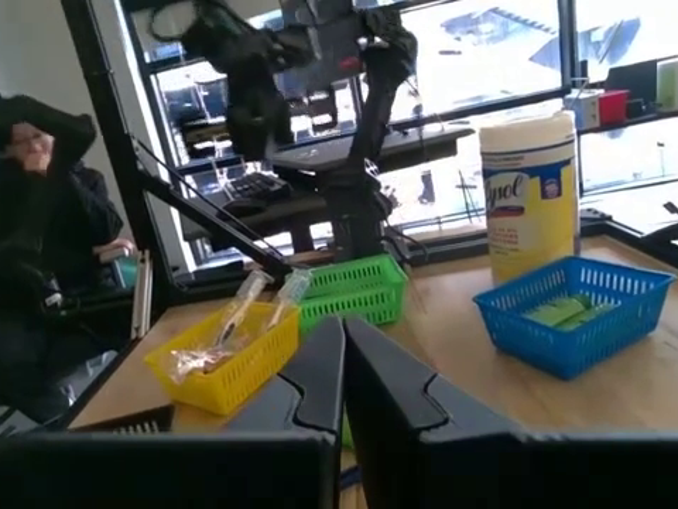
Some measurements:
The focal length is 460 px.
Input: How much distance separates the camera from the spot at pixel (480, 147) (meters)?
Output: about 0.563 m
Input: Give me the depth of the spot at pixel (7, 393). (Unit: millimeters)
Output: about 1358 mm
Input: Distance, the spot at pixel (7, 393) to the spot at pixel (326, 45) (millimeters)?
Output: about 1454 mm
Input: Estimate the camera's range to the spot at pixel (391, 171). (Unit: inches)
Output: about 45.5 in
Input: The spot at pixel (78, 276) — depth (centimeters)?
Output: about 158.2 cm
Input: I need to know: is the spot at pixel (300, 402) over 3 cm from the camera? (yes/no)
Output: yes
